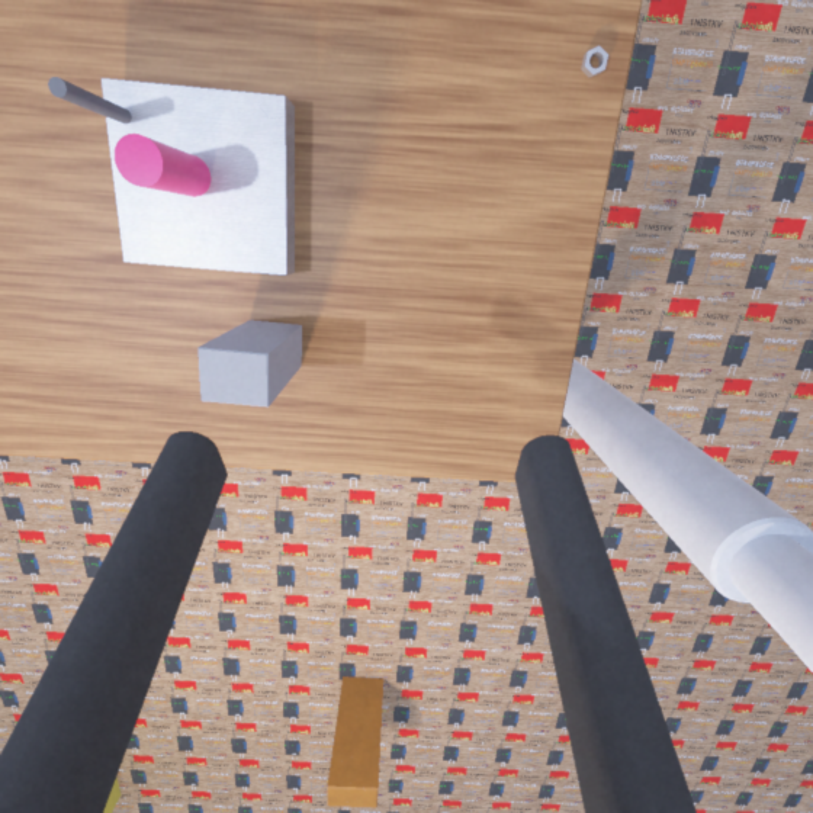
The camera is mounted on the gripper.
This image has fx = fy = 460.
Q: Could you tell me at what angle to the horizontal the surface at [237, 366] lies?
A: About 0°
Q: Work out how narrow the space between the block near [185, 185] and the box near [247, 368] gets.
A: About 36 mm
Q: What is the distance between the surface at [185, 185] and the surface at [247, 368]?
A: About 109 mm
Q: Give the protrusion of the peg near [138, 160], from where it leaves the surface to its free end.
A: About 61 mm
